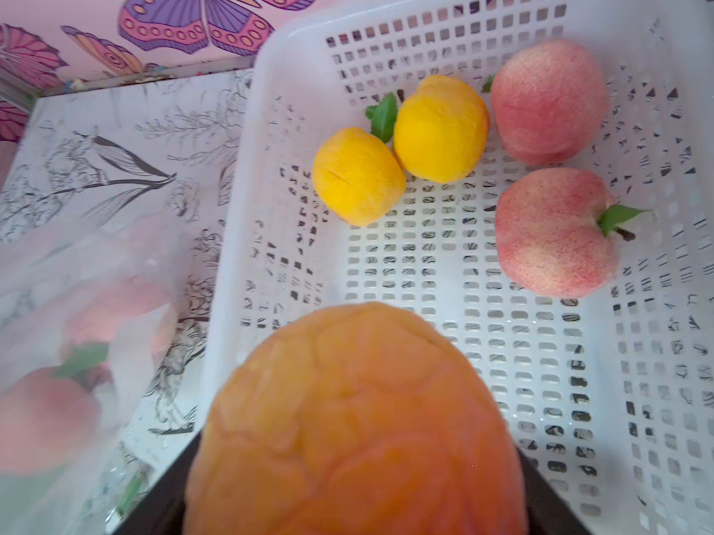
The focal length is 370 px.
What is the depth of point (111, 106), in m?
0.508
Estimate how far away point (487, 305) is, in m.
0.268
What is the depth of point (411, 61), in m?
0.286
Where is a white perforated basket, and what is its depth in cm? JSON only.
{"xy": [648, 382], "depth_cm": 20.1}
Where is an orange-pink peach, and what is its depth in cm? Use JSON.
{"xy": [551, 103], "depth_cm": 22.4}
